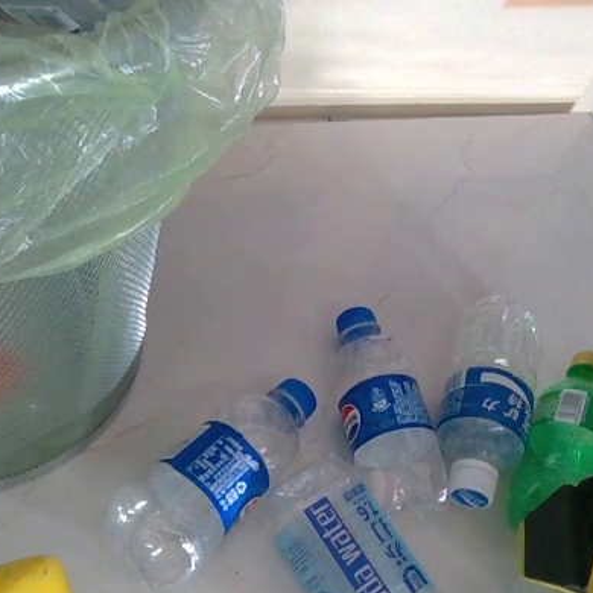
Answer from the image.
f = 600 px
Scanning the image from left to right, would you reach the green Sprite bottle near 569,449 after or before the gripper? After
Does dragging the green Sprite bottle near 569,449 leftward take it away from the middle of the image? No
